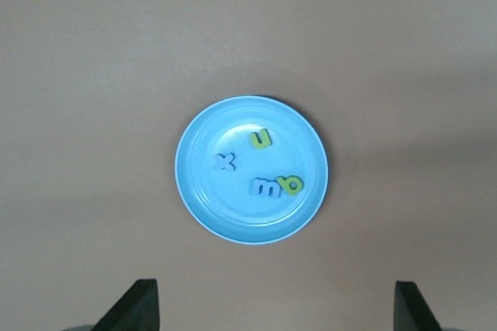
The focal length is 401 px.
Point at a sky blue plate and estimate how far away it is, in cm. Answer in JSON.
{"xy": [235, 211], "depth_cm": 55.2}
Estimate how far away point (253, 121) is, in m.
0.525
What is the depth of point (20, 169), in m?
0.560
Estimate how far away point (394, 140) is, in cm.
52.7
